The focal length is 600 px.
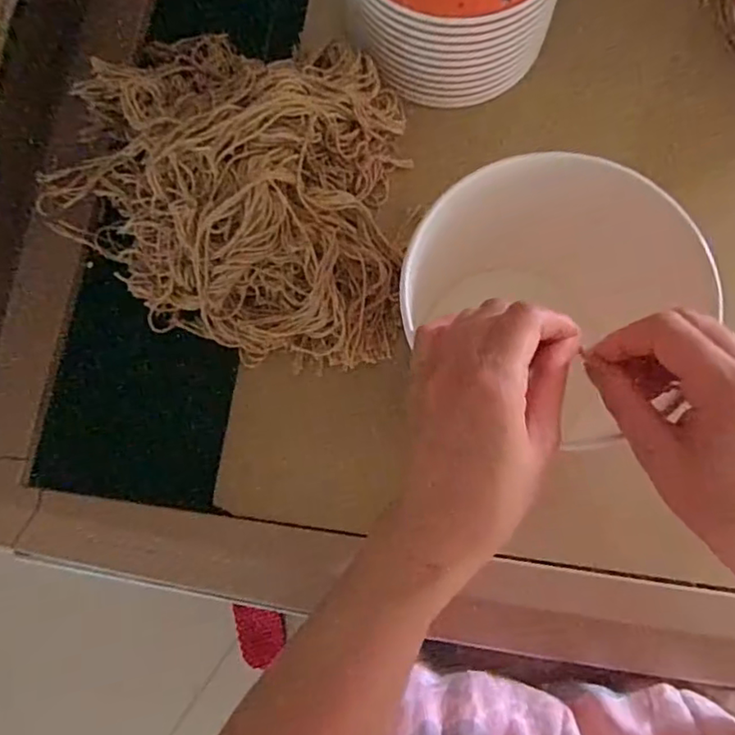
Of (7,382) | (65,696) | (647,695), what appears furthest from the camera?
(65,696)

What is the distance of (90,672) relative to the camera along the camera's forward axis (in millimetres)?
607

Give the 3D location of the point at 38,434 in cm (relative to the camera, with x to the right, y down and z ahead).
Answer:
(-24.4, 4.9, 44.7)

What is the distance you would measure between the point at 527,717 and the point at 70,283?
441 mm

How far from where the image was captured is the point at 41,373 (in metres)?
0.46

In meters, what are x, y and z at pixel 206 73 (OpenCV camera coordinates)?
(-0.127, -0.231, 0.475)

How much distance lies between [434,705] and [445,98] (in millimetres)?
445

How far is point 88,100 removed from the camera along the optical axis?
0.49m

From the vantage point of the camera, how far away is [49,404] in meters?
0.45

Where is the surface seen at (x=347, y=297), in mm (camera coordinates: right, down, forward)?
(-15, -51, 438)

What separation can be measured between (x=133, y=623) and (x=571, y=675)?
45.9 centimetres

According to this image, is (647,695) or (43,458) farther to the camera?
(43,458)

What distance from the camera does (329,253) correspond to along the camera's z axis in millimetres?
414

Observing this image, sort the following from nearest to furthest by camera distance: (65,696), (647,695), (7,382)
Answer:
(647,695) → (7,382) → (65,696)

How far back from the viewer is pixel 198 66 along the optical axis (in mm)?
483

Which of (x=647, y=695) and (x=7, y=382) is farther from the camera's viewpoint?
(x=7, y=382)

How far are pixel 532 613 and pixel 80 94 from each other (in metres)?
0.54

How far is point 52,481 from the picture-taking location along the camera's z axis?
1.461 feet

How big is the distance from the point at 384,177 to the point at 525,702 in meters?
0.39

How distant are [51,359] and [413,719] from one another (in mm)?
357

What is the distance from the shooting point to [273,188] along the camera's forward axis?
39.7 cm

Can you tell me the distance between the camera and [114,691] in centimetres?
62.1
